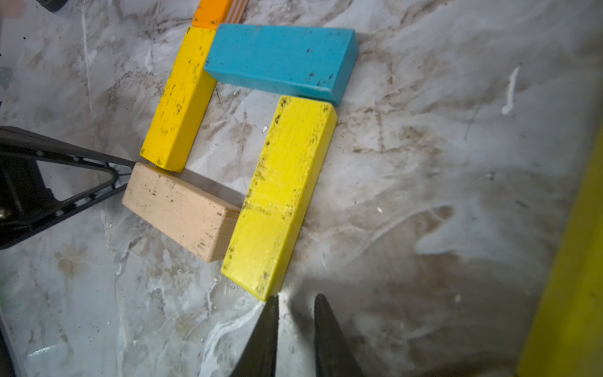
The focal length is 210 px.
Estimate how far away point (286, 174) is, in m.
0.099
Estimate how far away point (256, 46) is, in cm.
11.7
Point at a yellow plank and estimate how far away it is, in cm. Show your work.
Position in the image: (298, 139)
Endpoints: (246, 289), (311, 100)
Size in pixels = √((311 - 246)² + (289 - 100)²) = 200 px
Actual size ≈ 8.8 cm
Distance from the camera = focal length · actual size / size in pixels = 210 · 8.8 / 200 = 9.2 cm
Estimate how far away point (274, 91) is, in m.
0.123
